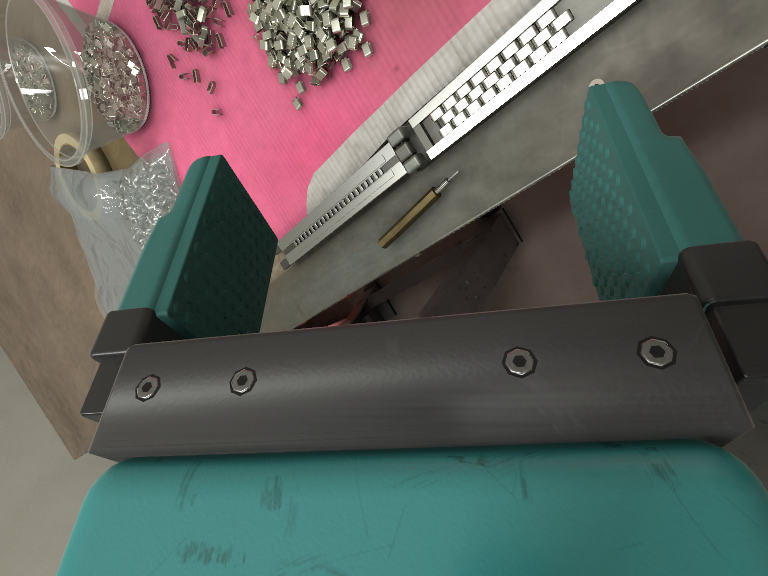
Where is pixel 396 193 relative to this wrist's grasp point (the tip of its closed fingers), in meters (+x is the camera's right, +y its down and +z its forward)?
(0.003, -0.032, 0.170)

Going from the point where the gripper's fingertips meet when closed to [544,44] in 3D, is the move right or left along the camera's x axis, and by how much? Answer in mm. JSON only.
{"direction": "right", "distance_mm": 71}

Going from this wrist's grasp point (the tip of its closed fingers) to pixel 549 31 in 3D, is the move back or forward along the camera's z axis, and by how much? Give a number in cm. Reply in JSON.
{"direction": "forward", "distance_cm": 7.8}

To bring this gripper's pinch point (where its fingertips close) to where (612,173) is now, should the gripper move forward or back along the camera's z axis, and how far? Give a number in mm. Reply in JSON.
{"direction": "back", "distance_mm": 35}

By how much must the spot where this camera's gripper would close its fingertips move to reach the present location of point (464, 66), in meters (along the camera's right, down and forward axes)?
(0.038, -0.089, 0.112)

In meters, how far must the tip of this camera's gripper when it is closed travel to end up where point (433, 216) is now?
0.163

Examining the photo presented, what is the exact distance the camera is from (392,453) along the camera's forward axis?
6.1 centimetres

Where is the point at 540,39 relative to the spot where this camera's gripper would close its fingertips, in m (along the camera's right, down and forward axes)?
(0.069, -0.086, 0.081)

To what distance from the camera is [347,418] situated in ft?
0.208

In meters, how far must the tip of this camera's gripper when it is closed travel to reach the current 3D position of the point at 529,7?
0.149

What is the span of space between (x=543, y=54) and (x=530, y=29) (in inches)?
0.52

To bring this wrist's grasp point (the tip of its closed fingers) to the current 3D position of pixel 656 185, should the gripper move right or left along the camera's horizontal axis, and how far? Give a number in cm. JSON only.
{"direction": "right", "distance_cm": 4.5}

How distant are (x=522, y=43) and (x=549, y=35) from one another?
1.3cm

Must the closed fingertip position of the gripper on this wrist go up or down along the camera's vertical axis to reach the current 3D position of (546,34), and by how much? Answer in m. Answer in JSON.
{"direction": "up", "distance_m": 0.087}

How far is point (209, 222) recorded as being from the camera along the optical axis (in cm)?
11.0

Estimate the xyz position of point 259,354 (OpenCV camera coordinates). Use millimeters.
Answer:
(-21, 11, 73)

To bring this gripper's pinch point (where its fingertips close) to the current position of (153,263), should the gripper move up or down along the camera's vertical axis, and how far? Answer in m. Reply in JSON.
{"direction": "down", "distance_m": 0.027}

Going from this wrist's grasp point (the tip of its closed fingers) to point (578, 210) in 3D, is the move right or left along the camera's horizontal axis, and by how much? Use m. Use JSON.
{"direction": "right", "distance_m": 0.049}

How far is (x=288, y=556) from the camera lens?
0.178 feet
